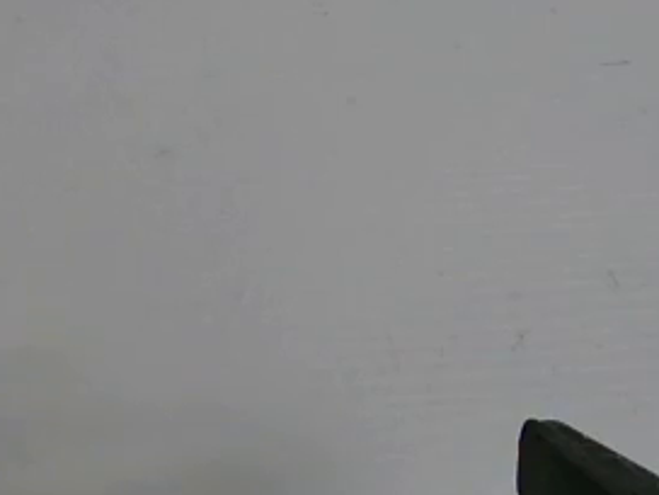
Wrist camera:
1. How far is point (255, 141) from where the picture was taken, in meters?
Estimated at 0.281m.
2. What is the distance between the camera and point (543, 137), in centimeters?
About 29.1cm from the camera.
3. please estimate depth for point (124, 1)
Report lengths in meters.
0.314m.
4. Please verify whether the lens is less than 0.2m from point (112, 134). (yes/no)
no
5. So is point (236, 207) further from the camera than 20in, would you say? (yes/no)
no
